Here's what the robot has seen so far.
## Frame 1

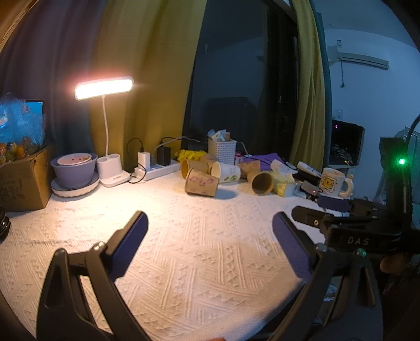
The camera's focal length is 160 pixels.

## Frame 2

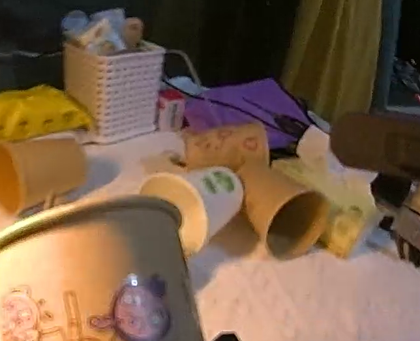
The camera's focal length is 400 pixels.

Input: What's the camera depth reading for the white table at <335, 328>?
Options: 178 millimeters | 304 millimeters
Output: 304 millimeters
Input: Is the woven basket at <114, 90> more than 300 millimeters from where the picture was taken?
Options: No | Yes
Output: Yes
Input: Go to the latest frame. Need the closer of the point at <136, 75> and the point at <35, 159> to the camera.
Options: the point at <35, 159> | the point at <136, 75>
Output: the point at <35, 159>
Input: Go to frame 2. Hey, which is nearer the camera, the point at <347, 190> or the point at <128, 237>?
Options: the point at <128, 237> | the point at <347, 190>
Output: the point at <128, 237>
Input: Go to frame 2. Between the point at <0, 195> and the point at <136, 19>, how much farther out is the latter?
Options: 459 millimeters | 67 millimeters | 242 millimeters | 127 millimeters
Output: 127 millimeters
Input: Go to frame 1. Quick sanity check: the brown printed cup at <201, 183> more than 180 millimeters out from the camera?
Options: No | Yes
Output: Yes
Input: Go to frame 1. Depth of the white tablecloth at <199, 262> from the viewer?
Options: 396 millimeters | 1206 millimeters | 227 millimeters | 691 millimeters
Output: 227 millimeters
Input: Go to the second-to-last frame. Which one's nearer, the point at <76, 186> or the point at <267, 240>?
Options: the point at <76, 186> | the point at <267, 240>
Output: the point at <267, 240>
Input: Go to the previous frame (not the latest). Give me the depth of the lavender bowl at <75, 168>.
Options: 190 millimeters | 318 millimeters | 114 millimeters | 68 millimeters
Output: 318 millimeters
